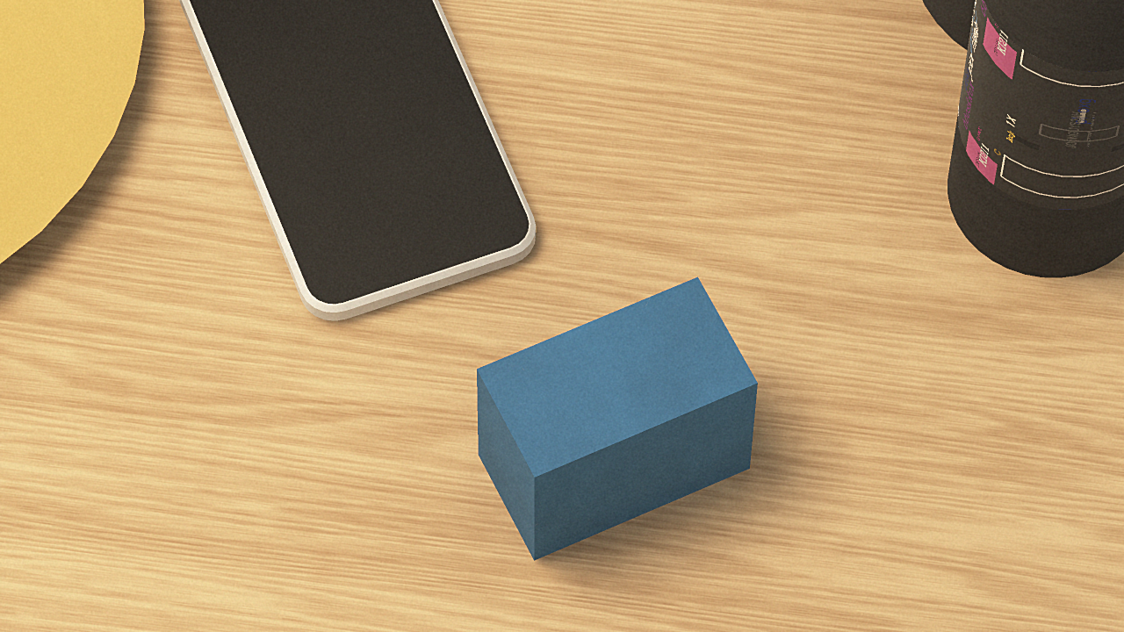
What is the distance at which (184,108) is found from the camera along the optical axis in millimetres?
1405

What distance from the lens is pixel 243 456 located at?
1348mm

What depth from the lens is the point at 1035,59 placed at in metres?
1.281

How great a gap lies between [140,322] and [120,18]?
0.097 metres

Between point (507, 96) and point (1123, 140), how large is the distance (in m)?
0.198

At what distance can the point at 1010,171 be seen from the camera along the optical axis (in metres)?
1.335

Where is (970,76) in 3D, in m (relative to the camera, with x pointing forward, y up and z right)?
(1.326, 0.068, 0.116)

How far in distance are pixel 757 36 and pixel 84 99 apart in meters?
0.204

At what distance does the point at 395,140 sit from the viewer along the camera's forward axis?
54.74 inches

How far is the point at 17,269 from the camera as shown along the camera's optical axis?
4.520 feet

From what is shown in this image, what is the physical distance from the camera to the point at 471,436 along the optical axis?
4.436 feet

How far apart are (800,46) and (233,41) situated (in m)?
0.171

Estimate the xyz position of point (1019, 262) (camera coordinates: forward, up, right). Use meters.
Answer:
(1.375, 0.016, 0.134)

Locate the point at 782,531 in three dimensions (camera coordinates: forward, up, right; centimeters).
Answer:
(133.8, -6.2, 6.3)

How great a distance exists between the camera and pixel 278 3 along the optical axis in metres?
1.413

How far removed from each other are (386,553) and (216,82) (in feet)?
0.532

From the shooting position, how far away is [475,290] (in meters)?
1.375

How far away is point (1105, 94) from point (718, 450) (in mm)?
150
